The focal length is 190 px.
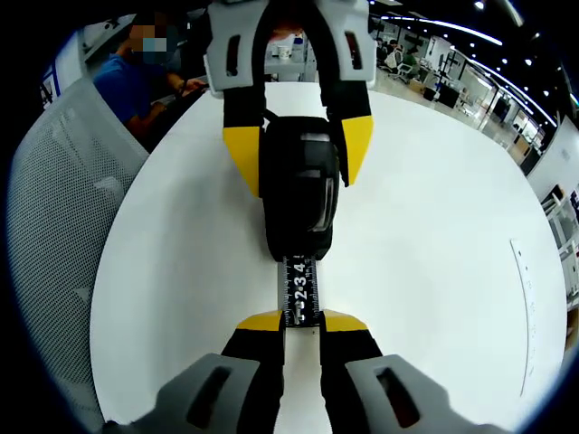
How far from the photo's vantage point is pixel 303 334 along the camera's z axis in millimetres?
117

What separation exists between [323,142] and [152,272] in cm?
17.2

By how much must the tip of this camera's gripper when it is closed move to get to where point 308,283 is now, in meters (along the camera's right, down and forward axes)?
(0.005, -0.020, 0.002)

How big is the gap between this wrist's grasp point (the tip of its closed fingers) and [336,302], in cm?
2.6

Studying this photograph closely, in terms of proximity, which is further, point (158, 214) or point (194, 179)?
point (194, 179)

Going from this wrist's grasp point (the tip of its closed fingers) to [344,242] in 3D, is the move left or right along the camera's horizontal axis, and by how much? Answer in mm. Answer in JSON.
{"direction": "right", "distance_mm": 36}

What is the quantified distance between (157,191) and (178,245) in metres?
0.088

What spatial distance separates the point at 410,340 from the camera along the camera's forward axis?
0.111m

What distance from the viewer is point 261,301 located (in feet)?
0.423

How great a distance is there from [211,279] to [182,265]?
31 millimetres

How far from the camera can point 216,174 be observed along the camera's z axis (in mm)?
195

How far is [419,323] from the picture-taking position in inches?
4.66

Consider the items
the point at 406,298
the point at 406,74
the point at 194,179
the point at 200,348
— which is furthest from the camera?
the point at 406,74

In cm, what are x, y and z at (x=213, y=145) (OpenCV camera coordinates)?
(-11.1, -10.4, 22.5)

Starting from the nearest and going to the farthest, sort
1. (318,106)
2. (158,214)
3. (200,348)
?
(200,348), (158,214), (318,106)

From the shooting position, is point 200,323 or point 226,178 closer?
point 200,323

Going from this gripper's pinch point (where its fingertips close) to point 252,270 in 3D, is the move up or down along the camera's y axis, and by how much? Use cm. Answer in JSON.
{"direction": "up", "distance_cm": 2.5}

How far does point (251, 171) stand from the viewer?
11.3 cm

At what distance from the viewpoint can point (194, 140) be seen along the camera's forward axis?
0.234m

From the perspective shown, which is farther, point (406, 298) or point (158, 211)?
point (158, 211)

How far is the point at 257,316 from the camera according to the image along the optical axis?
9.2cm

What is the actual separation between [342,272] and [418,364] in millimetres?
108

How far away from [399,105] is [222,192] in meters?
0.459

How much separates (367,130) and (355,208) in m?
0.088

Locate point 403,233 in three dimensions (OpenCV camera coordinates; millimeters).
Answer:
(103, 11, 164)

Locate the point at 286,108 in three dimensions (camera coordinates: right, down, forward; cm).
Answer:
(-1.7, -19.7, 28.9)

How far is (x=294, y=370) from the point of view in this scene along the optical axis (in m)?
0.103
